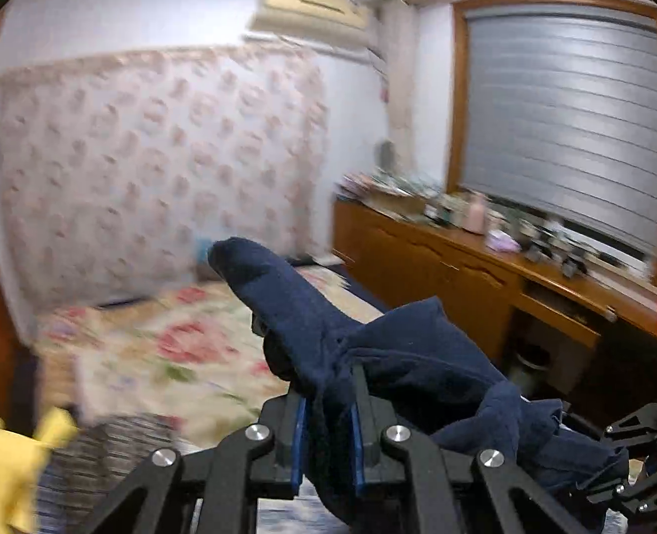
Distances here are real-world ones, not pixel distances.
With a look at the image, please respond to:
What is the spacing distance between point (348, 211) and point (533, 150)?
4.417ft

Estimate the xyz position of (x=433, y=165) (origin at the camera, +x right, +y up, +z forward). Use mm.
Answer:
(719, 714, 1965)

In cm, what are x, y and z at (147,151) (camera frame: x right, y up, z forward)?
(-105.8, 70.2, 149.5)

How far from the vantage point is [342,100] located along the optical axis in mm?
2063

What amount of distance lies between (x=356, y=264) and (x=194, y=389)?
1621 mm

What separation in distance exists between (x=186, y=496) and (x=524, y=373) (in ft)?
5.766

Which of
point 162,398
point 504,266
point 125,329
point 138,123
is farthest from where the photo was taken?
point 138,123

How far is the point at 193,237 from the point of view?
73.18 inches

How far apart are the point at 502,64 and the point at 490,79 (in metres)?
0.144

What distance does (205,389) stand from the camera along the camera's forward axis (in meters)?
0.760

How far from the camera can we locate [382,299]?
202.4 cm

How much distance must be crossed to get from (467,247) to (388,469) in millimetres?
1527

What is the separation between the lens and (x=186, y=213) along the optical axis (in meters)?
1.775

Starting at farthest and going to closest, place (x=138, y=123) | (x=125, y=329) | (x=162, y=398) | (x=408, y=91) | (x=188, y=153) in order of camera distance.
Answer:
(x=408, y=91), (x=188, y=153), (x=138, y=123), (x=125, y=329), (x=162, y=398)

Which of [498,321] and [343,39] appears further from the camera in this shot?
[343,39]

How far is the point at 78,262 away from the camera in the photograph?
56.05 inches

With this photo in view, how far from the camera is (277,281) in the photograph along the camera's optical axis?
12.9 cm

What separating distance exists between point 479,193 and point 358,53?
1.437 metres

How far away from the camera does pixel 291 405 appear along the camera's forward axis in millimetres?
89

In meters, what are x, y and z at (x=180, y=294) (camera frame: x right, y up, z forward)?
(-0.650, -0.109, 1.234)

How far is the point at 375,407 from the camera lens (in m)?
0.087

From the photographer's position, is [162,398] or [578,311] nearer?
[162,398]

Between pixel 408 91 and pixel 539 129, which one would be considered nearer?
pixel 539 129
